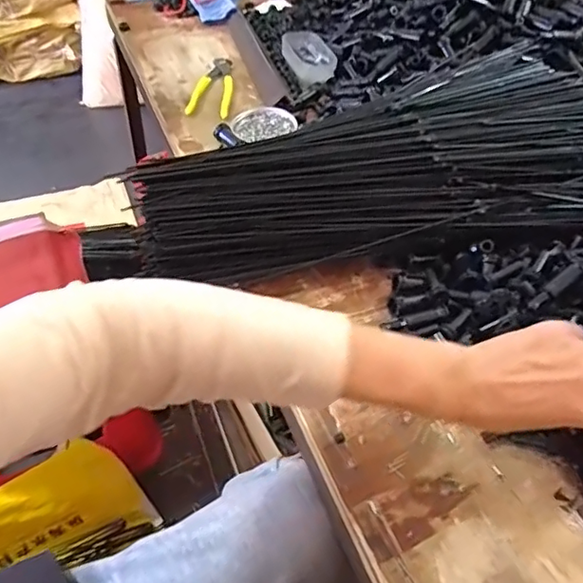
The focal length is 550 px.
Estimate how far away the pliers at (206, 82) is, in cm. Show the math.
Edge pixels: (221, 58), (221, 120)
Actual size parallel to the image plane ≈ 9.7 cm
Apparent size = 120 − 58 = 62 px
Depth = focal length × actual size / apparent size = 550 × 9.7 / 62 = 86.0 cm
